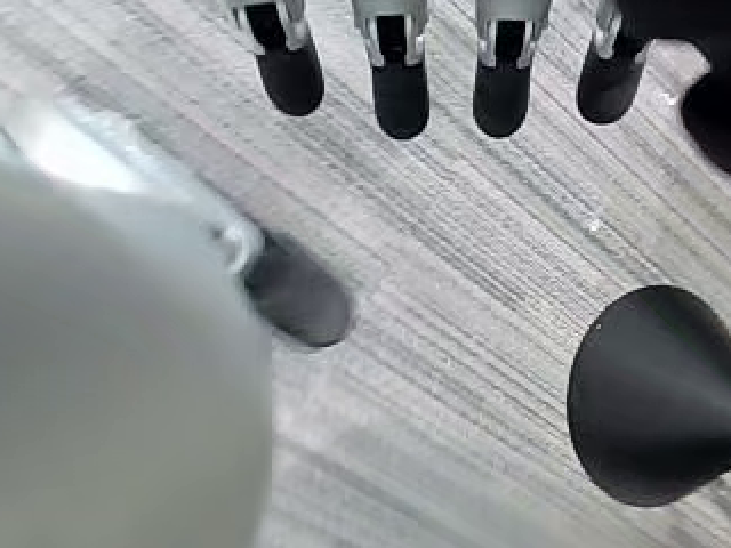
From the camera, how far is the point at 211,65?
0.570 m

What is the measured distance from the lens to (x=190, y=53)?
0.565 metres

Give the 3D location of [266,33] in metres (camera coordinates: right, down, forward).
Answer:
(-0.020, -0.049, 0.146)

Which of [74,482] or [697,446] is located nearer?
[74,482]

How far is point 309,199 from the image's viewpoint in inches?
23.79

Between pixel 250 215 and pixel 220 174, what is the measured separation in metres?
0.040

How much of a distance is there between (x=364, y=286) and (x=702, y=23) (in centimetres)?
56.5

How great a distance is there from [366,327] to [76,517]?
441mm

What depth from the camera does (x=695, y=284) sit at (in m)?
0.737

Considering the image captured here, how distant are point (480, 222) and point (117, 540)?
1.619ft

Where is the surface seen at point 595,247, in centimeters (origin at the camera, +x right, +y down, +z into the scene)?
(22.9, -2.6, 69.4)

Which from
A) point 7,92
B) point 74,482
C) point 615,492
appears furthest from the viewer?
point 615,492

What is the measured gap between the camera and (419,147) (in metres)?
0.631

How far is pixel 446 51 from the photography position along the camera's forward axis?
630 mm

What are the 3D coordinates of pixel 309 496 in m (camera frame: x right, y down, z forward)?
(-0.046, 0.188, 0.632)

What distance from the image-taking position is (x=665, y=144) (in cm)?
71.2

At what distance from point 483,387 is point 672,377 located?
0.664ft

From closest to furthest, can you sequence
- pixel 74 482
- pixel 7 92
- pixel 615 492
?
pixel 74 482 < pixel 7 92 < pixel 615 492

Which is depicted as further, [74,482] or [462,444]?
[462,444]

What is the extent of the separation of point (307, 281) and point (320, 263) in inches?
0.75

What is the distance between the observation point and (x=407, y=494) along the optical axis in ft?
2.161

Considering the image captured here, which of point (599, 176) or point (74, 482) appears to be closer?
point (74, 482)

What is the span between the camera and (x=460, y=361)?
0.658m
